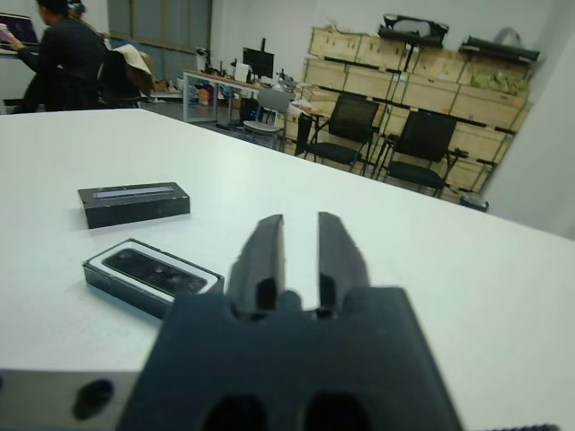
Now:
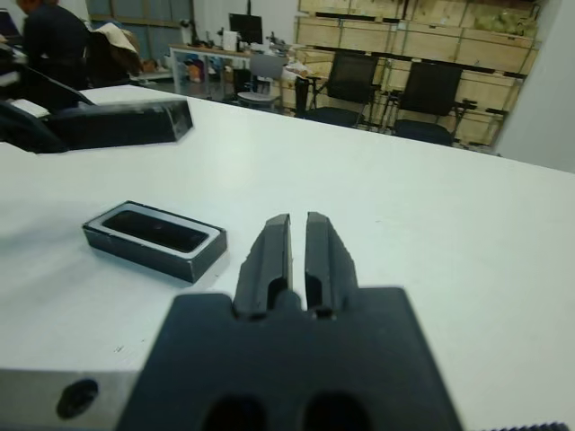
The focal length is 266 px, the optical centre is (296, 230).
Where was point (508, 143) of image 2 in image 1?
[497, 193]
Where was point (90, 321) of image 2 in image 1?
[82, 366]
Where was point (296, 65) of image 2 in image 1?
[301, 101]
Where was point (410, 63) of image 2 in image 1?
[408, 111]
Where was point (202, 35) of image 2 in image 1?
[216, 64]
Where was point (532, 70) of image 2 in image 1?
[522, 128]
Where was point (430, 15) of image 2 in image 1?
[430, 70]
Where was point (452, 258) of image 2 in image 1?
[437, 320]
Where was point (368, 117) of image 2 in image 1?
[365, 156]
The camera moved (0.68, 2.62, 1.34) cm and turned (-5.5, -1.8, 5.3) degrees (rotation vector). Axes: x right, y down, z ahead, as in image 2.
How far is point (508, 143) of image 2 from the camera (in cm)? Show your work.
In image 1: (497, 193)
Lens distortion: small
Without the rotation = (497, 193) rotated by (5.5, 1.8, -5.3) degrees = (509, 145)
Parallax in y = 145 - 143 = 2 px, too small to triangulate
Depth by eye ≈ 236.2 cm
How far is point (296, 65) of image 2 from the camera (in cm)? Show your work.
In image 1: (301, 101)
Lens distortion: small
Without the rotation = (301, 101) rotated by (5.5, 1.8, -5.3) degrees = (296, 67)
Parallax in y = 67 - 65 = 2 px, too small to triangulate
Depth by eye ≈ 292.5 cm
